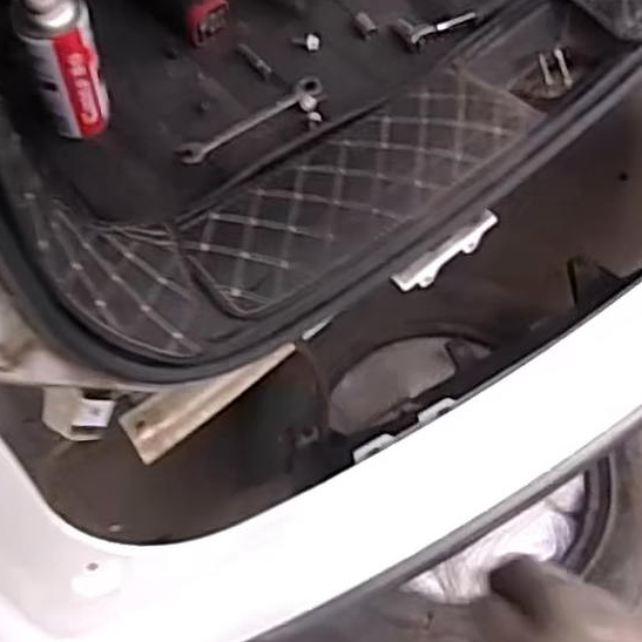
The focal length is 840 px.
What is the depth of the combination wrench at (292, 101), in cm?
85.7
